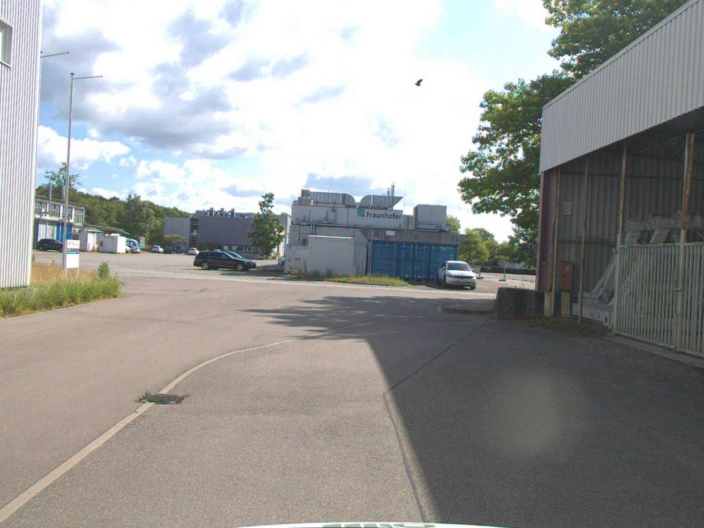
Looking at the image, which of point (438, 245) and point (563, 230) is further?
point (438, 245)

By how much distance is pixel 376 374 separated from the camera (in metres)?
9.44

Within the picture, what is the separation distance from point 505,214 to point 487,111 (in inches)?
180

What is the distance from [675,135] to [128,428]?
1825 cm

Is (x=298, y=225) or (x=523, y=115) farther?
(x=298, y=225)

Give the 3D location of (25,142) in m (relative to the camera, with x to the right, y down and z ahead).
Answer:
(-8.91, -3.15, 19.22)

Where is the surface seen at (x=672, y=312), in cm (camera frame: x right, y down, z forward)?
(567, 82, 1266)

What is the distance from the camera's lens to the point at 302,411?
284 inches

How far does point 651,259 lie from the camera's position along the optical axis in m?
13.5

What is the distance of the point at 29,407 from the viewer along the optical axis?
694cm

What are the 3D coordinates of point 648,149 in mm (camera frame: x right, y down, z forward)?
(8353, -3060, 20095)

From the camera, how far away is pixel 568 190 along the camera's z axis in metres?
20.1

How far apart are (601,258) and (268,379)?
13.8 m

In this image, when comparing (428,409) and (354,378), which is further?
(354,378)

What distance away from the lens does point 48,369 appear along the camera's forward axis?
8.85 metres

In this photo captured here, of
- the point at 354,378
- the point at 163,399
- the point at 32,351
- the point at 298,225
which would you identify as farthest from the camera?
the point at 298,225

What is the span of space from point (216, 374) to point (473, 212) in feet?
76.1

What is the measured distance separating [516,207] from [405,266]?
55.3ft

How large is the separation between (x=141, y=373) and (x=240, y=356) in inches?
81.6

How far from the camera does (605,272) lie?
59.8 feet

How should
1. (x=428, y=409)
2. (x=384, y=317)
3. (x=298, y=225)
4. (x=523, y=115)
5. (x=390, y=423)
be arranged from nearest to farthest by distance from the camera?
(x=390, y=423), (x=428, y=409), (x=384, y=317), (x=523, y=115), (x=298, y=225)

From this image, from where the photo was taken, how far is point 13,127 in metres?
18.6

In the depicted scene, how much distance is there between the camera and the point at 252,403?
7.59 metres
